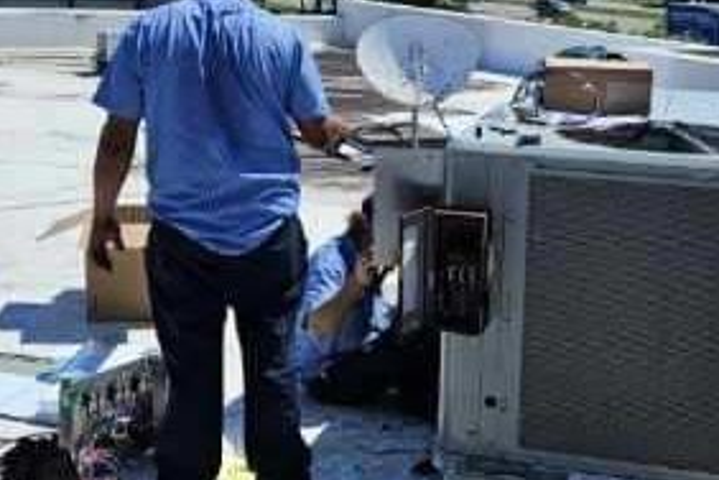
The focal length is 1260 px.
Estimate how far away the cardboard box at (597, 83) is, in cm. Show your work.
Opposite edges: (540, 85), (653, 90)
True size ≈ 37.1 cm
Size in the image = √((653 − 540)² + (90 − 85)²) = 113 px
Depth = focal length × true size ÷ size in the image = 1260 × 37.1 ÷ 113 = 413.7 cm
